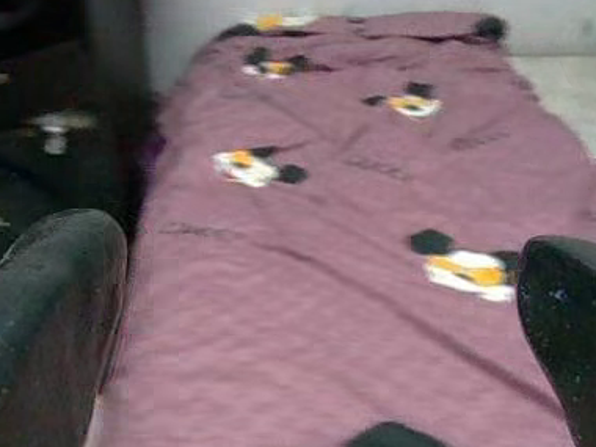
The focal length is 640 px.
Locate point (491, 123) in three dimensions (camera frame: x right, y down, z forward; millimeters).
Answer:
(302, -158, 1009)

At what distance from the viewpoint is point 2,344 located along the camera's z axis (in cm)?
6.2

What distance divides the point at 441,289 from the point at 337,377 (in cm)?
16.8

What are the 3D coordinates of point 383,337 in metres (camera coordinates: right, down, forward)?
(0.079, 0.108, 0.610)

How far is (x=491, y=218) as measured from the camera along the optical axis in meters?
0.786

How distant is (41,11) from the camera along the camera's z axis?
3.178 feet

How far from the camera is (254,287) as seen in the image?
680 millimetres

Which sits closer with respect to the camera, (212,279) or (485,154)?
(212,279)

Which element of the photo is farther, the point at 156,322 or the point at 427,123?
the point at 427,123

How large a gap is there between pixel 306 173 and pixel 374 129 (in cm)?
16.7

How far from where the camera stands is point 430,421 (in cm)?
52.6

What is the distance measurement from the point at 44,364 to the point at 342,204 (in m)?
0.758

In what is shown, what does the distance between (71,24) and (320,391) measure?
2.399 ft

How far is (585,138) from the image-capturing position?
1029 millimetres

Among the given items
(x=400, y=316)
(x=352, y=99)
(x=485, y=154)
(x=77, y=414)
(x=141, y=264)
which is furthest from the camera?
(x=352, y=99)

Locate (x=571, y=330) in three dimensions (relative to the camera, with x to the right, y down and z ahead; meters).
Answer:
(0.036, 0.014, 0.087)

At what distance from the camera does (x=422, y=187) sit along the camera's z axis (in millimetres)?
857

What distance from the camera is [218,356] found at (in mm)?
594

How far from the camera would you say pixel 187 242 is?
2.493 feet

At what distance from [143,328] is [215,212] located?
0.214 meters

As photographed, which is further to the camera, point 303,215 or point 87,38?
point 87,38

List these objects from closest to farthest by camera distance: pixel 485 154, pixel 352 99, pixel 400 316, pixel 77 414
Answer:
pixel 77 414, pixel 400 316, pixel 485 154, pixel 352 99

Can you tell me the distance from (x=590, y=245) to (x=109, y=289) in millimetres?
69
